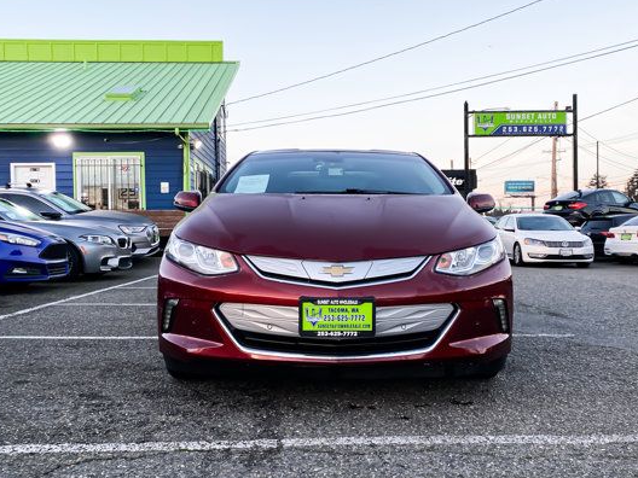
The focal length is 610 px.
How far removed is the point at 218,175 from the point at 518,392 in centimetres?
2334

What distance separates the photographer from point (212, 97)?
63.2 feet

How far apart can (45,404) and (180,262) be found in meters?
1.01

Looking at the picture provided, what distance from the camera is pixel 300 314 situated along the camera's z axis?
9.31 feet

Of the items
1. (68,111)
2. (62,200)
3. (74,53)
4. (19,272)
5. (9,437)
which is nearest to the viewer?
(9,437)

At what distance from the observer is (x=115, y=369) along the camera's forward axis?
3888 millimetres

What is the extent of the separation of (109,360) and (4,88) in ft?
63.9

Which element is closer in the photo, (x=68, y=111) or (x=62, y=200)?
(x=62, y=200)

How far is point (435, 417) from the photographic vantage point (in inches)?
117

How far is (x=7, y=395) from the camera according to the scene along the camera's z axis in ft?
11.0

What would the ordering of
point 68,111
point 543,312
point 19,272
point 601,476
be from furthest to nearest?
point 68,111
point 19,272
point 543,312
point 601,476

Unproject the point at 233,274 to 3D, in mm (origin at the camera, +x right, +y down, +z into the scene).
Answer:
(-415, 174, 2986)

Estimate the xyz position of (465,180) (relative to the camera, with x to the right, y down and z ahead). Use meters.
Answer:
(6.96, -2.77, 28.82)

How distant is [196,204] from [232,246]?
1.54m

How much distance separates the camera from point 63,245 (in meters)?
8.46

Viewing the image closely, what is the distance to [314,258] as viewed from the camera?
9.66 feet

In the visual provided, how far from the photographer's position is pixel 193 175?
63.3ft

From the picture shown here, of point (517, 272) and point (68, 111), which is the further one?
point (68, 111)

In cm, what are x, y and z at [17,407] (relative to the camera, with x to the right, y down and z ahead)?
(-154, 86, 314)

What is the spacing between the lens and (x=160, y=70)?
74.6 ft

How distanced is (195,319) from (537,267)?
12159 mm

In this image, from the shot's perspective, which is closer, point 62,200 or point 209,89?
point 62,200

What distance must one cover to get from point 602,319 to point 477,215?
10.0 feet
